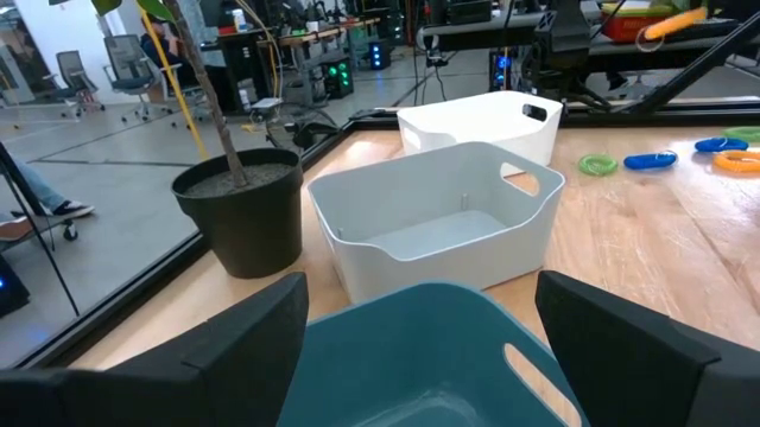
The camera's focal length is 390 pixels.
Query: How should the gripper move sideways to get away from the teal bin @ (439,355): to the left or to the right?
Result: left
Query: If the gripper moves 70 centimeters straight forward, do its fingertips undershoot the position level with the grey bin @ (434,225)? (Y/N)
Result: N
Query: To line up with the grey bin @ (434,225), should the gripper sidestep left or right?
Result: right
